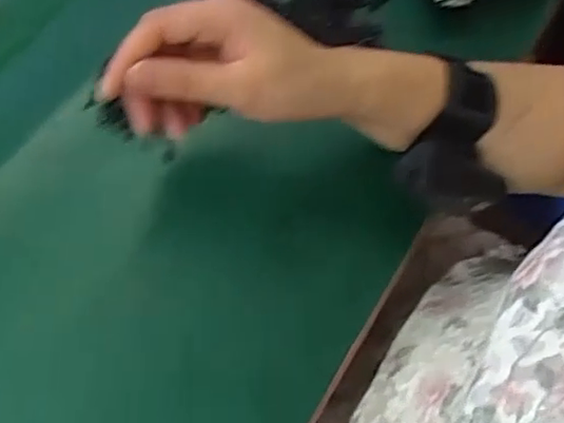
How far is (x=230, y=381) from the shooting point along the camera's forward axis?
447mm

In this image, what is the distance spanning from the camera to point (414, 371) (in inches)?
15.76

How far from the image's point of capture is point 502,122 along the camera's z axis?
1.290ft

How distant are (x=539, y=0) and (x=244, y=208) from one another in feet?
0.91

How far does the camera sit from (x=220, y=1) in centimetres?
32.1

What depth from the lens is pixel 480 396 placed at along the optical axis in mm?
280

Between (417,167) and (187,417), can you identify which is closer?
(417,167)

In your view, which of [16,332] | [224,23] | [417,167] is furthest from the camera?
[16,332]

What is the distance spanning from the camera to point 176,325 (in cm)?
44.1

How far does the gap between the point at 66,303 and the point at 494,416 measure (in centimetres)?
27.5

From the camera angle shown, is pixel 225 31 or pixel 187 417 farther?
pixel 187 417

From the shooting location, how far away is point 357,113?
362 mm

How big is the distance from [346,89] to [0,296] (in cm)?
25.4

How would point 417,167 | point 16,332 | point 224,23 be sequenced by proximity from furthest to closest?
point 16,332, point 417,167, point 224,23

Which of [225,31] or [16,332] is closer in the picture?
[225,31]

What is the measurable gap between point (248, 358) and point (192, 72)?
21.3 centimetres

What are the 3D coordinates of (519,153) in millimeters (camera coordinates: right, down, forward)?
(144, -36, 404)

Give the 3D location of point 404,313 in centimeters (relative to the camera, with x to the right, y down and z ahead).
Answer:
(8.4, 7.1, 46.4)

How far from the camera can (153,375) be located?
440 millimetres

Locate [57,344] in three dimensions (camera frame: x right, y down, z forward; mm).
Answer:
(-148, 87, 424)

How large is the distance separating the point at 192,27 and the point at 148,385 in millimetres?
245

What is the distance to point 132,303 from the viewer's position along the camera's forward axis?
43.3 centimetres

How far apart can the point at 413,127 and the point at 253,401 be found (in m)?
0.21
